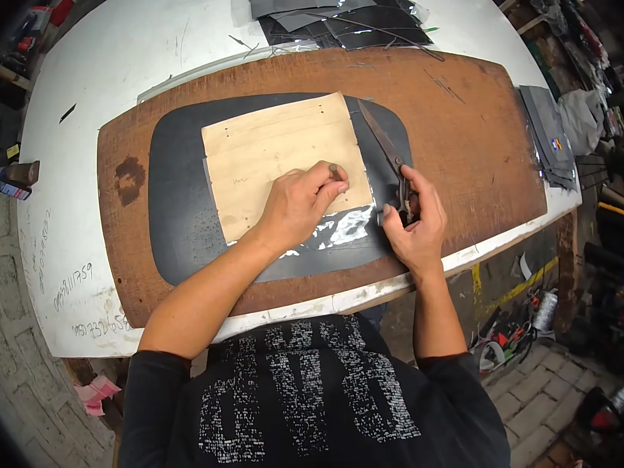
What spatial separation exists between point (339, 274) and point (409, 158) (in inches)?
8.22

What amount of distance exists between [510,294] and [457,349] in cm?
149.7

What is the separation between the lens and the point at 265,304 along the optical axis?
1.114 feet

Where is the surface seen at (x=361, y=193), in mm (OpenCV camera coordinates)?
(70, -57, 331)

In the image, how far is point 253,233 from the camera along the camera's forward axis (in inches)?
11.34

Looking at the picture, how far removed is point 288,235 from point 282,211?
30 mm

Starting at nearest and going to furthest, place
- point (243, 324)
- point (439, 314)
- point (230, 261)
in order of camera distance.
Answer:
point (230, 261) → point (439, 314) → point (243, 324)

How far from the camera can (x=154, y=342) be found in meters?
0.233

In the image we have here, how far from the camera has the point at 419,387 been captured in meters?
0.211

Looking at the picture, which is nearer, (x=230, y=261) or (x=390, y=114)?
(x=230, y=261)

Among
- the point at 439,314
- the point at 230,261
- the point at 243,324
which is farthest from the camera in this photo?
the point at 243,324

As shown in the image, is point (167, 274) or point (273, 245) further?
point (167, 274)

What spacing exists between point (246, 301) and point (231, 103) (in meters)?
0.301

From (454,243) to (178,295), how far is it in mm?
421

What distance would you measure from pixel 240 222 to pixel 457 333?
372 mm

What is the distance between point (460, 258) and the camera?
0.378 meters

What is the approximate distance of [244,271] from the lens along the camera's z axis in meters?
0.275

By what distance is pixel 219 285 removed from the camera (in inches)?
10.56

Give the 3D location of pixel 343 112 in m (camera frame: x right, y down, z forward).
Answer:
(0.044, -0.174, 0.313)

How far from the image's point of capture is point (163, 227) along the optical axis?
12.57 inches

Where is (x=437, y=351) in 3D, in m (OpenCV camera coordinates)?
(0.195, 0.183, 0.307)

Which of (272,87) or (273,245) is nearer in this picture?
(273,245)

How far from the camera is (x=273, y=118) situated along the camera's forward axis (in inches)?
12.45
